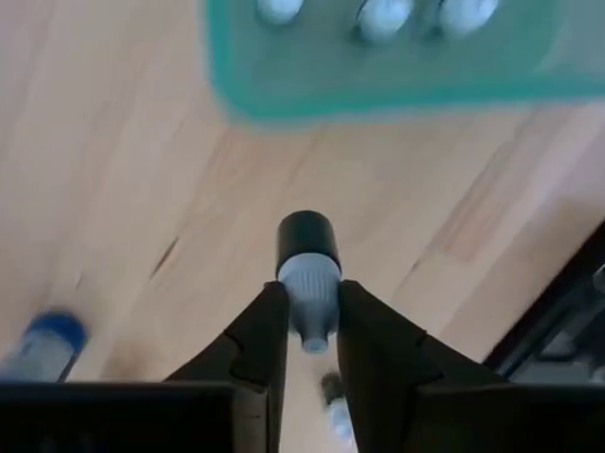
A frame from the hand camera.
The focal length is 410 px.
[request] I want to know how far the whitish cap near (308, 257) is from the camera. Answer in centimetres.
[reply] ~10.9 cm
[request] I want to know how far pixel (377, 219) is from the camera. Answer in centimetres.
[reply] ~24.4 cm
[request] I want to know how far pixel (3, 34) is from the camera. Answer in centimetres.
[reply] ~18.4 cm
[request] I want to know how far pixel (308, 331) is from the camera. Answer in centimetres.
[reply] ~10.0 cm
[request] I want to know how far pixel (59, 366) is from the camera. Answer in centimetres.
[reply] ~20.1 cm
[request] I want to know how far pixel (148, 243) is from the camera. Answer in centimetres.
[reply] ~22.9 cm
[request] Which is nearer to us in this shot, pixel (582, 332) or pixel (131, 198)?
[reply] pixel (131, 198)
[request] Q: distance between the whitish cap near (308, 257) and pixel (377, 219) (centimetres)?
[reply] ~14.2 cm
